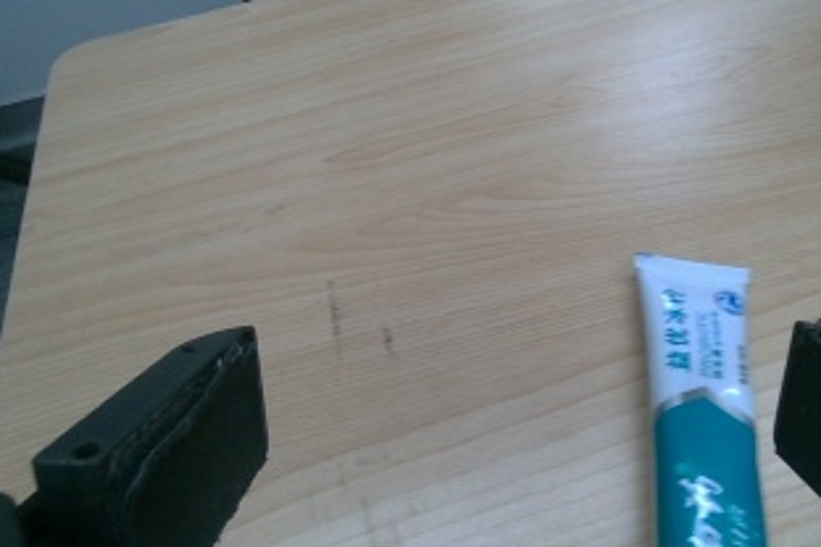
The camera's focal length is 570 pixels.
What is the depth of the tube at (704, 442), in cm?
18.8
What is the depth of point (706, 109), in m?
0.296
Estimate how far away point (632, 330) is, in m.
0.231
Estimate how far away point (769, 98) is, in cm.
29.7
